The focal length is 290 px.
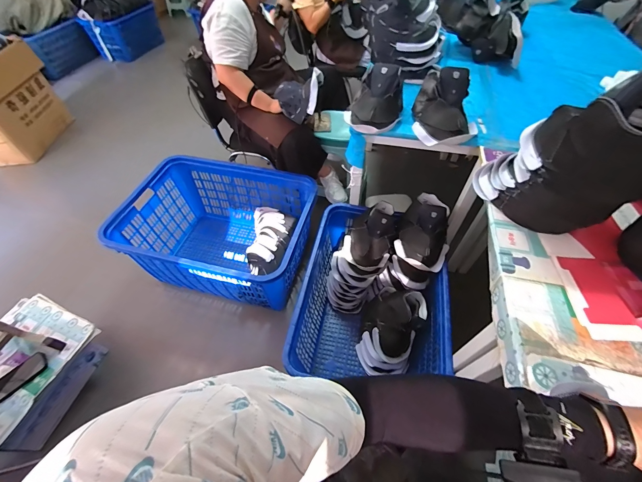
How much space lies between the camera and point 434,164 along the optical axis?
6.620 ft

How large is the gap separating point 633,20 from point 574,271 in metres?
2.096

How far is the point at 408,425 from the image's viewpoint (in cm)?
34.0

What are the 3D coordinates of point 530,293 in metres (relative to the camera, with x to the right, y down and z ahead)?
(0.426, 0.108, 0.582)

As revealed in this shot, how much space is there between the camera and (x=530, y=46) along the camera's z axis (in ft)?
4.501

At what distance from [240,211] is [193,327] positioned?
0.689 m

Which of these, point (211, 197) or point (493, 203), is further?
point (211, 197)

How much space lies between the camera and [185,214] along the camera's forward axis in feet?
5.305

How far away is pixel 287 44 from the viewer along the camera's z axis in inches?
84.06

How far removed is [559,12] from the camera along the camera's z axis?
5.355 feet

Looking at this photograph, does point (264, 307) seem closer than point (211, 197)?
Yes

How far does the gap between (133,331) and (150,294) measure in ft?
0.630

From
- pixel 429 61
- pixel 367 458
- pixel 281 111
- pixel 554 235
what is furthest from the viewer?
pixel 281 111

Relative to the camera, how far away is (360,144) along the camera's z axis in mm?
1040

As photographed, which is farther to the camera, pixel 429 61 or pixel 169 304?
pixel 169 304

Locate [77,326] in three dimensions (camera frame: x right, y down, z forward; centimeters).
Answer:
(-93.4, 32.8, 109.8)

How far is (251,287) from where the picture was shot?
3.931ft

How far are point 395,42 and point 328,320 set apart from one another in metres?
1.189

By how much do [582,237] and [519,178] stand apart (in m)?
0.226

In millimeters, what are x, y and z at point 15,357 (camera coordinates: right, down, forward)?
(-1125, 428, 1053)

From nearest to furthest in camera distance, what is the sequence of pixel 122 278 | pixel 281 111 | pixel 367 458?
1. pixel 367 458
2. pixel 281 111
3. pixel 122 278

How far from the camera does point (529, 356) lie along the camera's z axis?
511mm

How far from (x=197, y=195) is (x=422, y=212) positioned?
121.7 cm
